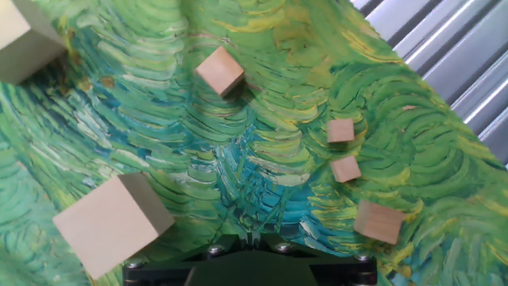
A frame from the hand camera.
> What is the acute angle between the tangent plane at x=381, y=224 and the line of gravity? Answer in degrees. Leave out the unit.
86
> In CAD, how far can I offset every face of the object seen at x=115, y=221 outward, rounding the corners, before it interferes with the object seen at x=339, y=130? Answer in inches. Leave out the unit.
6.1
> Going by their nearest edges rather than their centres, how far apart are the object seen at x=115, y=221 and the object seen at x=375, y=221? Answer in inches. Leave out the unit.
6.4
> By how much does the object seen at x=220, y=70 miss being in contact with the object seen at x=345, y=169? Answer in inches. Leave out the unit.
4.3
